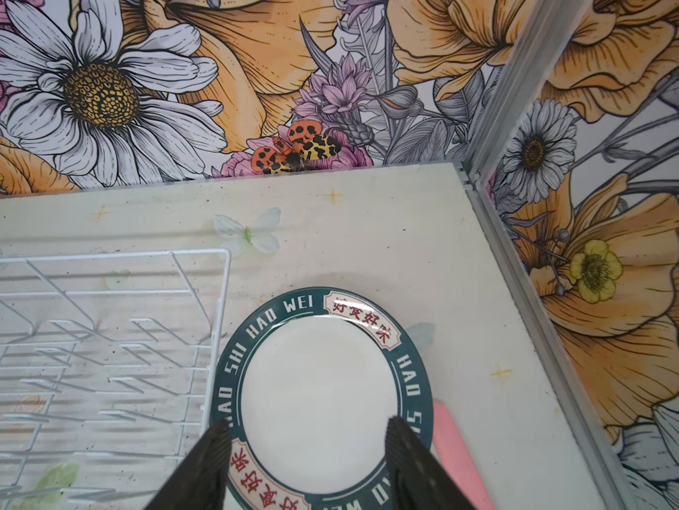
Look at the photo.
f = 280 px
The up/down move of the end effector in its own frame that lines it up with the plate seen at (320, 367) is 0.129 metres down.
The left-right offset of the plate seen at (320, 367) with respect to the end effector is 0.016 metres to the right.
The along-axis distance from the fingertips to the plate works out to 0.159 metres.
